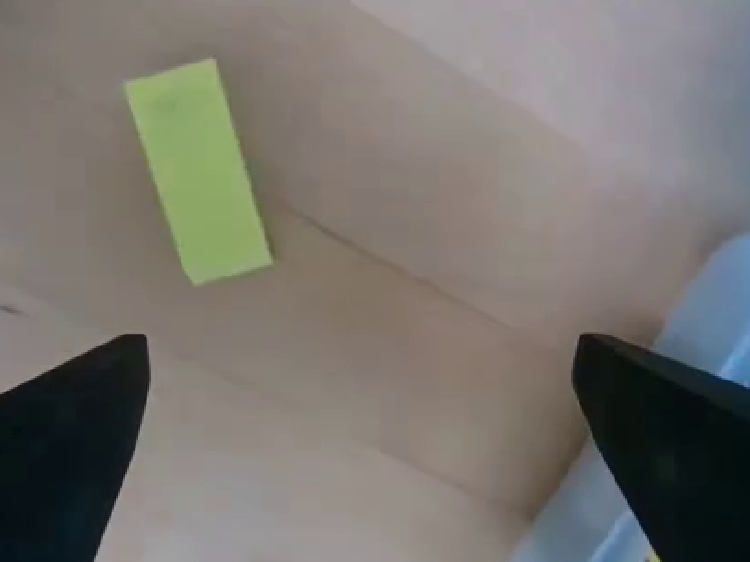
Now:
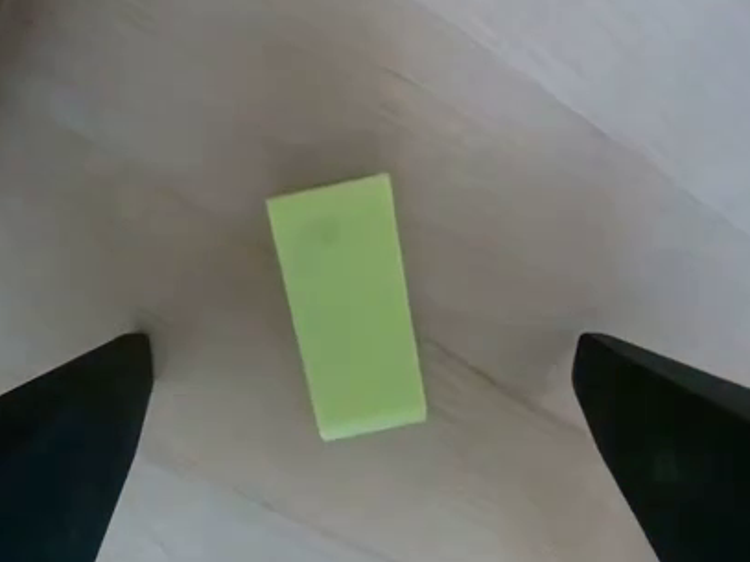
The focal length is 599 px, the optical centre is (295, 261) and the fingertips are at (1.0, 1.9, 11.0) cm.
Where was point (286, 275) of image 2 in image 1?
[146, 145]
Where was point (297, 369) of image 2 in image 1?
[165, 224]
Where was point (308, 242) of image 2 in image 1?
[159, 117]
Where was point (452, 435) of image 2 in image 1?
[298, 278]
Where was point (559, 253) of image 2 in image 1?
[365, 123]
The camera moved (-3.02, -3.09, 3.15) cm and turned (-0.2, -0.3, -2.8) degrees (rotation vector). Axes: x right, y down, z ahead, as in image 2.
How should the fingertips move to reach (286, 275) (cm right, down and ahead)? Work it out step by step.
Match in image 1: (146, 145)
Lens distortion: small
With the camera's turn undone = (146, 145) rotated by (0.2, 0.3, 2.8) degrees = (155, 136)
Parallax in y = 136 - 275 = -139 px
Pixels from centre = 136 - 261 = -125 px
Depth = (focal length · move down - pixels from centre · move ahead) / parallax = (599 · (-3.09) - (-125) · 3.15) / (-139) = (-1850.91 - (-393.75)) / (-139) = -1457.16 / (-139) = 10.5 cm
Right of the camera = (x - centre x) · depth / focal length = (286 - 295) · 10.5 / 599 = -0.2 cm
Down from the camera = (y - centre y) · depth / focal length = (275 - 261) · 10.5 / 599 = 0.2 cm
Offset = (right, down, depth) - fingertips = (-0.2, 0.2, 10.5) - (1.0, 1.9, 11.0) = (-1.2, -1.7, -0.5) cm
Would the fingertips close on that exact spot? maybe
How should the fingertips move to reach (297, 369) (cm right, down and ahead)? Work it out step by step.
Match in image 1: (165, 224)
Lens distortion: small
With the camera's turn undone = (165, 224) rotated by (0.2, 0.3, 2.8) degrees = (170, 216)
Parallax in y = 216 - 369 = -153 px
Pixels from centre = 216 - 261 = -45 px
Depth = (focal length · move down - pixels from centre · move ahead) / parallax = (599 · (-3.09) - (-45) · 3.15) / (-153) = (-1850.91 - (-141.75)) / (-153) = -1709.16 / (-153) = 11.2 cm
Right of the camera = (x - centre x) · depth / focal length = (297 - 295) · 11.2 / 599 = 0.0 cm
Down from the camera = (y - centre y) · depth / focal length = (369 - 261) · 11.2 / 599 = 2.0 cm
Offset = (right, down, depth) - fingertips = (0.0, 2.0, 11.2) - (1.0, 1.9, 11.0) = (-1.0, 0.1, 0.2) cm
Would the fingertips close on that exact spot? yes
